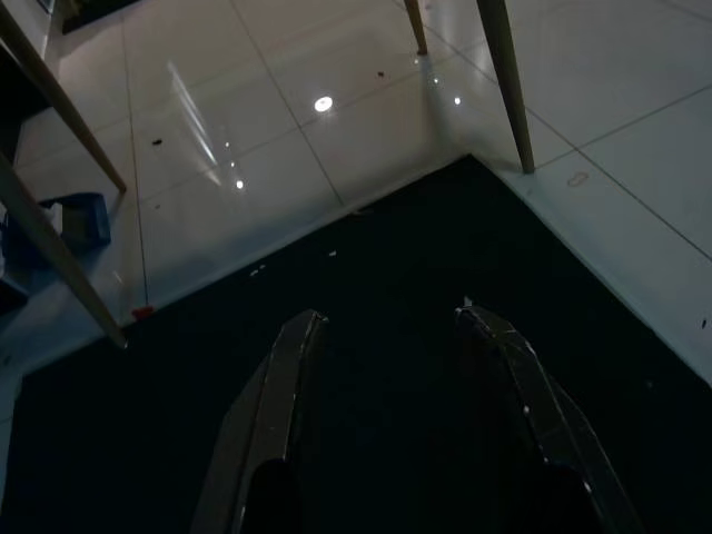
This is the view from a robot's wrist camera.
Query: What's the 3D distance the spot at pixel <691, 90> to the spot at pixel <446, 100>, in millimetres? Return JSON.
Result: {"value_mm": 555}
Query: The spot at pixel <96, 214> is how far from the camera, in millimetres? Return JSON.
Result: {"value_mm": 1232}
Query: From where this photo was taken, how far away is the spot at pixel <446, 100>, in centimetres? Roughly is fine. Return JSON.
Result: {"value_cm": 121}
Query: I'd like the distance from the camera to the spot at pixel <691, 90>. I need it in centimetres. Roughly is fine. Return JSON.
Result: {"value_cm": 103}
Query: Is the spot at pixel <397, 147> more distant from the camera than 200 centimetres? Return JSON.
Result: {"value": false}
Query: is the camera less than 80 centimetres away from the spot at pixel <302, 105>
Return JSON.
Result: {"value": false}
